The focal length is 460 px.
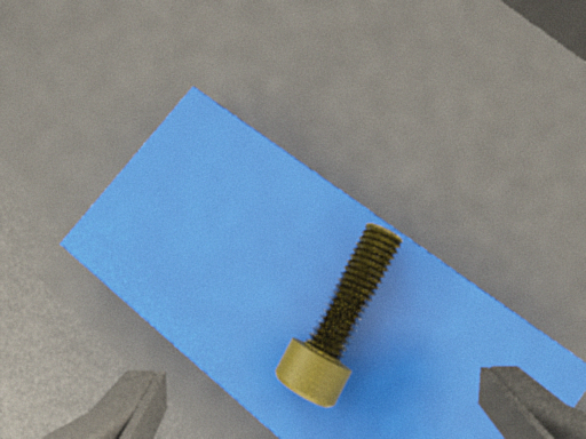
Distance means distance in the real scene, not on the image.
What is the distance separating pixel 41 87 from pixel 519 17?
32.1cm

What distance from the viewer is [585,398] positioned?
0.789ft

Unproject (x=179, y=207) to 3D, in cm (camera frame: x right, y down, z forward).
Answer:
(-6.2, -0.7, 25.2)

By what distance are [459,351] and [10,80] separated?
1.108 feet

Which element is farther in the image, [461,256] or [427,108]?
[427,108]

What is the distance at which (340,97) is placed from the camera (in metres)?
0.293

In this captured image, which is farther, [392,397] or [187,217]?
[187,217]

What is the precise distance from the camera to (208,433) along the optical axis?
0.844 ft

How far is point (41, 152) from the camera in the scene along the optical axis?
1.011 feet

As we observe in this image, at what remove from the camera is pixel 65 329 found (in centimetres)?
28.0

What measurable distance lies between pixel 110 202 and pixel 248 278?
90 millimetres

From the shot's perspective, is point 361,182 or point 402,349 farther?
point 361,182

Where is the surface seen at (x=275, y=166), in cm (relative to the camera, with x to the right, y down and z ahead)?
(-1.0, -2.9, 25.1)

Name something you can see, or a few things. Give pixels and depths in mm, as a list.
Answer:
- box [270, 270]: 239 mm
- bolt [322, 353]: 203 mm

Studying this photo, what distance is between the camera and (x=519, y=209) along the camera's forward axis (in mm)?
265

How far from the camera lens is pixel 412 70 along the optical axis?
0.292 m

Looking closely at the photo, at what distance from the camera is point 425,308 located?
22.6 centimetres

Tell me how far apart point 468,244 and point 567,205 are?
6.0 centimetres
